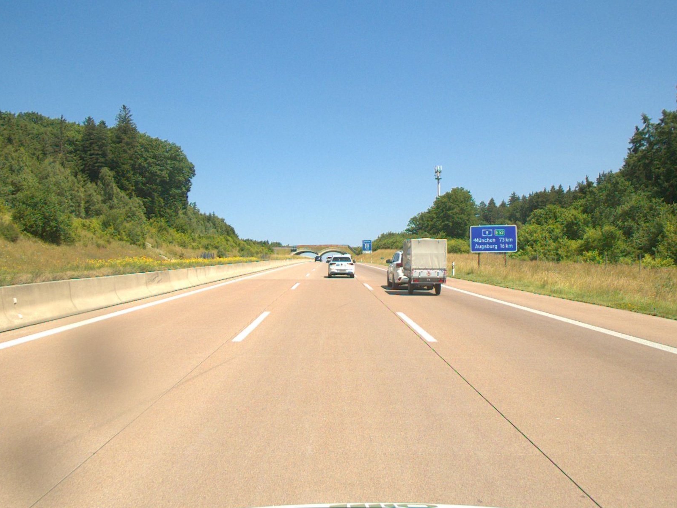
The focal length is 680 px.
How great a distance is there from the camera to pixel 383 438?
5821 millimetres

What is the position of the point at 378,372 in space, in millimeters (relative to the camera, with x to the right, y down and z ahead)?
(525, 1480, 8926)

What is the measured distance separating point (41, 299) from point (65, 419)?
386 inches

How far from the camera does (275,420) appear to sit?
6391 millimetres

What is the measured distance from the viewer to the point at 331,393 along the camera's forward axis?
7655mm

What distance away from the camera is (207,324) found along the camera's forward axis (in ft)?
48.3

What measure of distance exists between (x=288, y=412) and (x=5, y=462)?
253 cm

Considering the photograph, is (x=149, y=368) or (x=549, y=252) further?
(x=549, y=252)

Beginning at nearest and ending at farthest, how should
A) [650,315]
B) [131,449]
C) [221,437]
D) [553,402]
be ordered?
[131,449], [221,437], [553,402], [650,315]

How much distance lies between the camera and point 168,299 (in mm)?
22977

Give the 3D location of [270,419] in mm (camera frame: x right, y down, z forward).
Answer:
(-646, 1494, 6487)

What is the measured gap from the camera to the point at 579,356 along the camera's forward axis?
1051cm

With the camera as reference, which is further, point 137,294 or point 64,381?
point 137,294

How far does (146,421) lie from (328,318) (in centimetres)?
1015

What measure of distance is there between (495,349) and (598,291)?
18114 millimetres

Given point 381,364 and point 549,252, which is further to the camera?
point 549,252

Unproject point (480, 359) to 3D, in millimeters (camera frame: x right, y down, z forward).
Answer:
(2114, 1491, 10165)

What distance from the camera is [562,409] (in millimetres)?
6956

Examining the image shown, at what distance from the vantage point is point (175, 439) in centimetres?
573

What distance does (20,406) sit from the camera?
22.7 ft

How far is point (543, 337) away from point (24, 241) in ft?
253

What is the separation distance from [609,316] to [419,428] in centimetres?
1283

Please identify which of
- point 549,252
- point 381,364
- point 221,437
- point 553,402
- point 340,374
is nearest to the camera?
point 221,437
